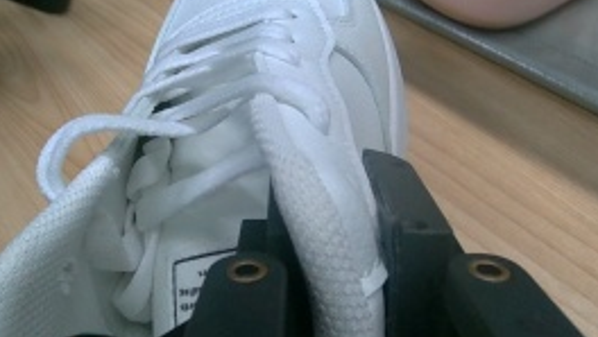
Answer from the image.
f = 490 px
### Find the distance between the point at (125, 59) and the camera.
Approx. 0.318 m

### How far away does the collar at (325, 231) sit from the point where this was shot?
Approx. 0.078 m

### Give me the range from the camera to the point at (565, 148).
Approx. 0.244 m

